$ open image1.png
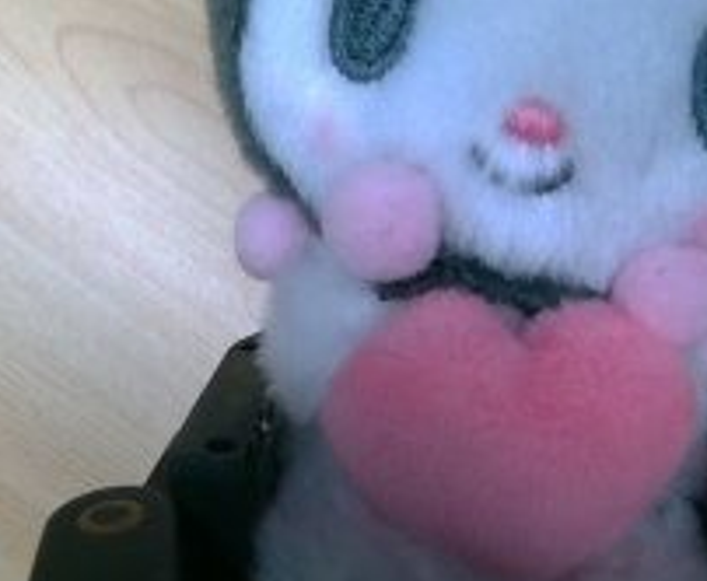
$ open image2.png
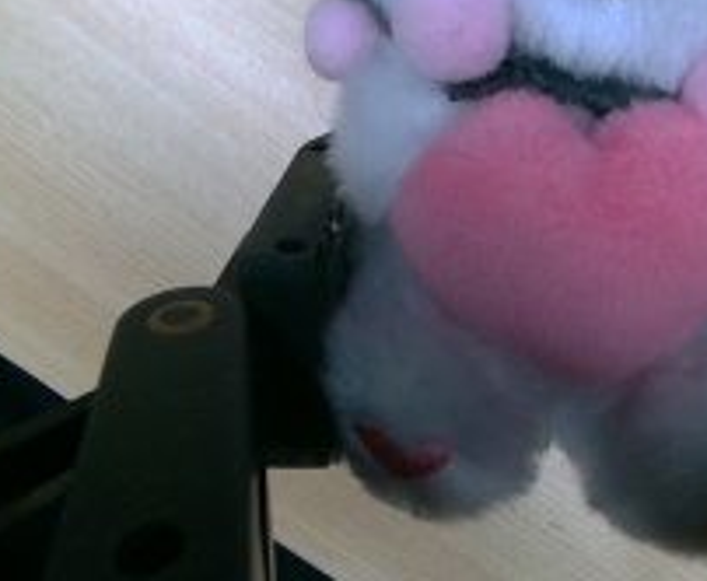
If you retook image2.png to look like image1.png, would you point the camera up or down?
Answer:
up
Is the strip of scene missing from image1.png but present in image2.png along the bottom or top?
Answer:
bottom
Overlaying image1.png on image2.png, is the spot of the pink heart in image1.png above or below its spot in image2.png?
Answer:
below
